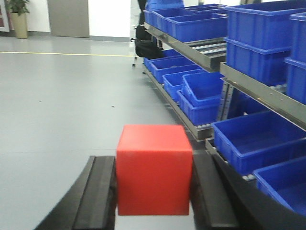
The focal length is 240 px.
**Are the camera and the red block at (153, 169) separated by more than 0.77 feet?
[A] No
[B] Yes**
A

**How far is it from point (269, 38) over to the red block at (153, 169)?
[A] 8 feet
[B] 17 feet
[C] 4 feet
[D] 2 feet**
C

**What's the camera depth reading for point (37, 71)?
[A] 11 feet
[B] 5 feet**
A

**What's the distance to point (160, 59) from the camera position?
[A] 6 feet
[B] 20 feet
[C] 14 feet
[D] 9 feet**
D

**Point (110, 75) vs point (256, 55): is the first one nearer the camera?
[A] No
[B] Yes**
A

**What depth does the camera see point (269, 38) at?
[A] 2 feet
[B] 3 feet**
B

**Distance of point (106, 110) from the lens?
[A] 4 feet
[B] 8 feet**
B

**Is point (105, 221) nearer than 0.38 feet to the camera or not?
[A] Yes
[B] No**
A

